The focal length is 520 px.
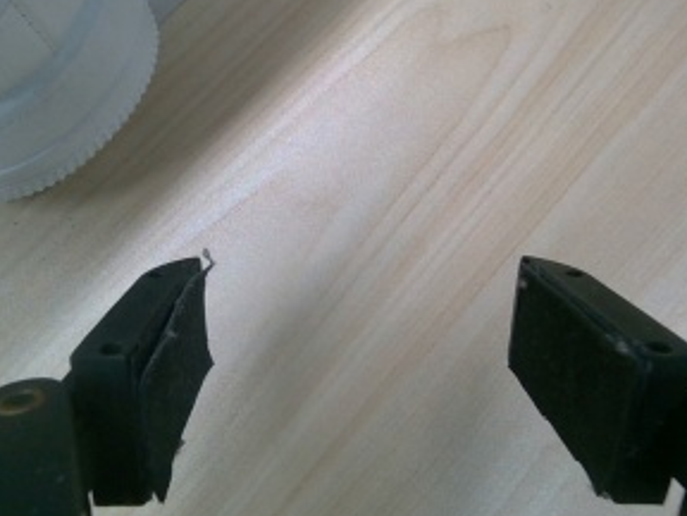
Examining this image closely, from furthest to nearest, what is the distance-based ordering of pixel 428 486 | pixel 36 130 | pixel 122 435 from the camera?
pixel 428 486, pixel 36 130, pixel 122 435

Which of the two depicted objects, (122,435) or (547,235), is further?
(547,235)

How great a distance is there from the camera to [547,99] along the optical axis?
165 millimetres

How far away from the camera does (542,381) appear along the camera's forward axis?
94 mm

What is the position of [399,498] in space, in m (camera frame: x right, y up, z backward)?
(0.016, -0.068, -0.147)

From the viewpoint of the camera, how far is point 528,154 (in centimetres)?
16.3

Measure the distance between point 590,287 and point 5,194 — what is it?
0.441 feet

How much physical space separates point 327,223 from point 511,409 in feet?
0.25

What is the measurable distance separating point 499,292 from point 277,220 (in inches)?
2.73

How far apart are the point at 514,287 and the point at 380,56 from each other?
0.270 feet

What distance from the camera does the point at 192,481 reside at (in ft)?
0.47

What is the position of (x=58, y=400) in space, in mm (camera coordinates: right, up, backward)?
(-36, -18, -62)

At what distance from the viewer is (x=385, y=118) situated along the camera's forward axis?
6.33 inches

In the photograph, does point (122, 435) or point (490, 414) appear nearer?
point (122, 435)

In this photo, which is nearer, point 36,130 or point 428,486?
point 36,130

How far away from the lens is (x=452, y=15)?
16.7cm

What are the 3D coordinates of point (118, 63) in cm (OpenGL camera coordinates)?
(-5.4, 4.6, -11.9)

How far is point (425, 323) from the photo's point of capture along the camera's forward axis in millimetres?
154

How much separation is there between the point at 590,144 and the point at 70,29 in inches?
5.77

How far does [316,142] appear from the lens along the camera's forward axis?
0.16 meters

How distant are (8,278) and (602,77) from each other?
193 mm

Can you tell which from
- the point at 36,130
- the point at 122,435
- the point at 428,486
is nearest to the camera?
the point at 122,435

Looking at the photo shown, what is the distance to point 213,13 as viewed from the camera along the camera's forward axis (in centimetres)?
16.2
